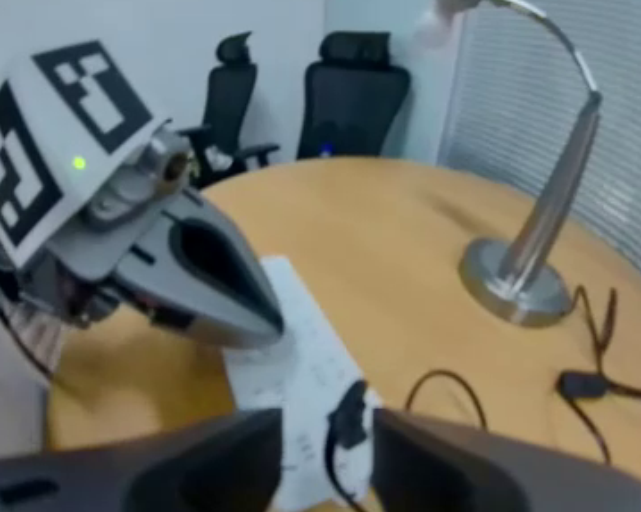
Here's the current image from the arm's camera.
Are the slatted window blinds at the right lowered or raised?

They are lowered.

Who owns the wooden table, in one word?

Unknown

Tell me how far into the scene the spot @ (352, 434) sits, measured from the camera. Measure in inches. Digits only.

5.5

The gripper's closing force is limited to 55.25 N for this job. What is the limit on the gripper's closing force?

55.25 N

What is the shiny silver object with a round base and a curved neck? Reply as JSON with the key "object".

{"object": "desk lamp"}

